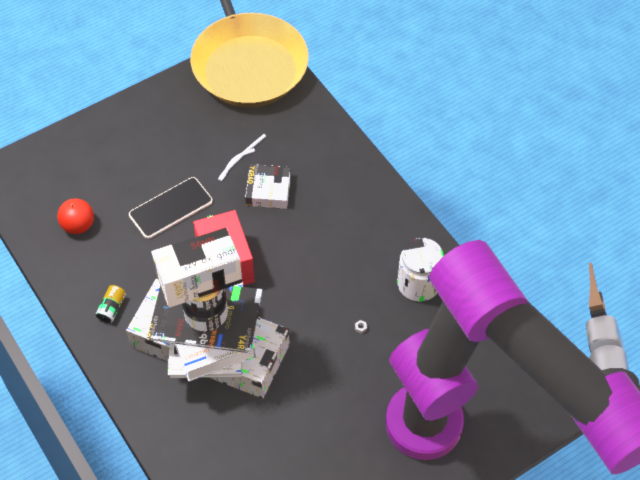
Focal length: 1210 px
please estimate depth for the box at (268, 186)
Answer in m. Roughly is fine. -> 2.3 m.
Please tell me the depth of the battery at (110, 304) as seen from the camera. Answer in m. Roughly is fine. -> 2.2 m.
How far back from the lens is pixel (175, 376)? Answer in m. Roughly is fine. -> 2.0 m.
